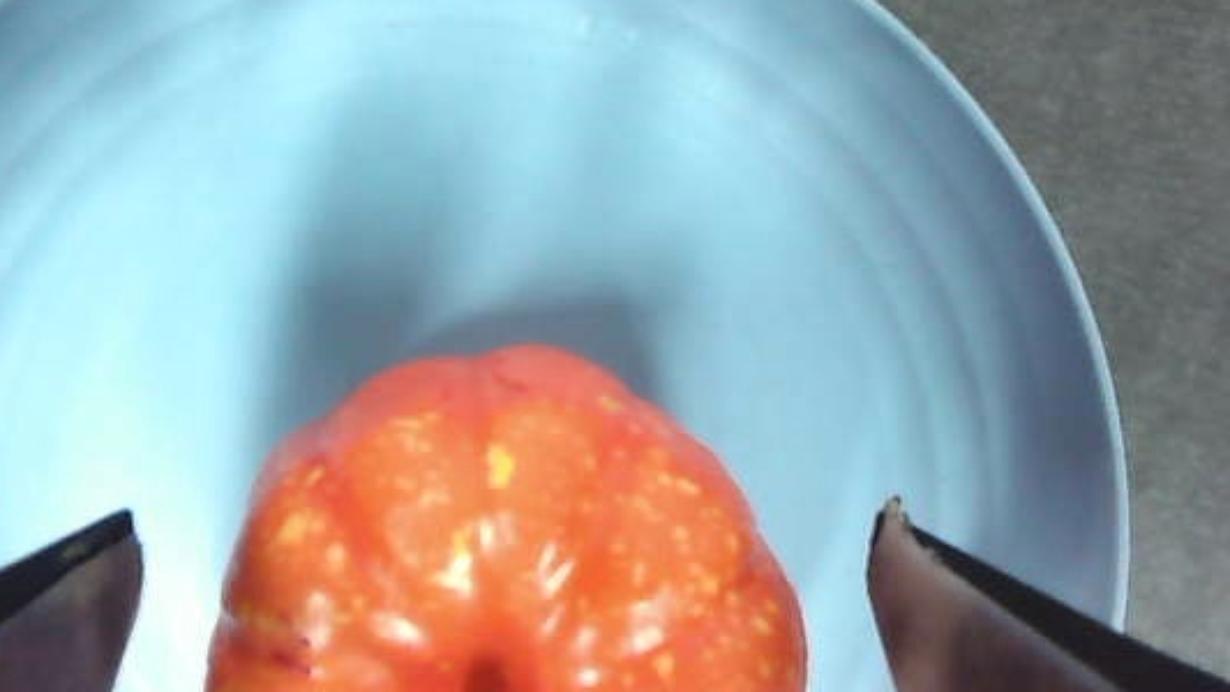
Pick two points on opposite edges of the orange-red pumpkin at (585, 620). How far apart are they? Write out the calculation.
True size ≈ 7.0 cm
Opposite edges: (225, 620), (799, 620)
Apparent size = 799 − 225 = 574 px
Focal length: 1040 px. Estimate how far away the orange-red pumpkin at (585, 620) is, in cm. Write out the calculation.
Depth = focal length × true size / apparent size = 1040 × 7.0 / 574 = 12.7 cm
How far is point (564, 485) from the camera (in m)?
0.120
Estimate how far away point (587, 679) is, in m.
0.120
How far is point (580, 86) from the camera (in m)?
0.171
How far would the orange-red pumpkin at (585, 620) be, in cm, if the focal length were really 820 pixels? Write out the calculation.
Depth = focal length × true size / apparent size = 820 × 7.0 / 574 = 10.0 cm
